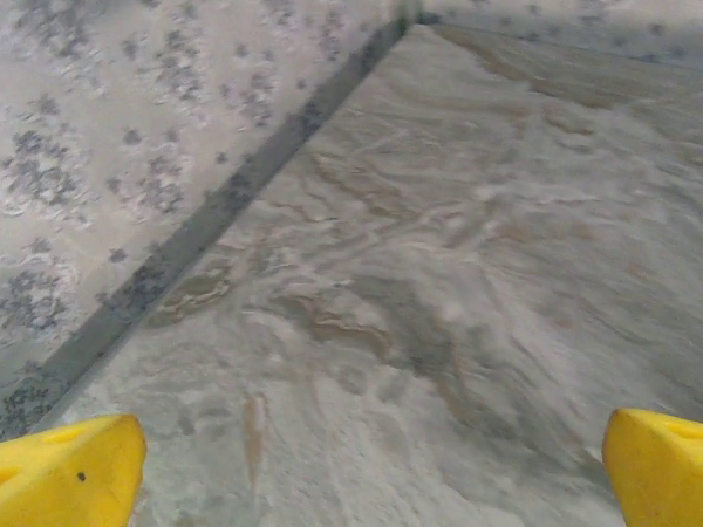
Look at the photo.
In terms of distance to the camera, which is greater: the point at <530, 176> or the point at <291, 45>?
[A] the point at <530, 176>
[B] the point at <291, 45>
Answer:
B
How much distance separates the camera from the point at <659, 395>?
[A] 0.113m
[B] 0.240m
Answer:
B
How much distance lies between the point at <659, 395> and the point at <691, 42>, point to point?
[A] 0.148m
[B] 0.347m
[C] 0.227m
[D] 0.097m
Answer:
B
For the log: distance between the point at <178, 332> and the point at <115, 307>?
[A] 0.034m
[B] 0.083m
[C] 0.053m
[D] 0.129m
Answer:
B
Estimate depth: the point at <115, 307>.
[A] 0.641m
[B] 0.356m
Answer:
B
